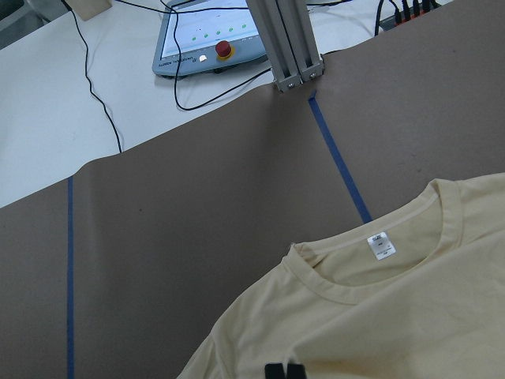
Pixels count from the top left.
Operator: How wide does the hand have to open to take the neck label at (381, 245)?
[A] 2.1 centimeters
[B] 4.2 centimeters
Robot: [A]
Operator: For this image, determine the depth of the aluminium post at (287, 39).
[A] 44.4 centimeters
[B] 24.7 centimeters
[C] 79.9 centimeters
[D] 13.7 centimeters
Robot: [A]
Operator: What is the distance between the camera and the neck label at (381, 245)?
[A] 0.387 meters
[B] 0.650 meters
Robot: [A]
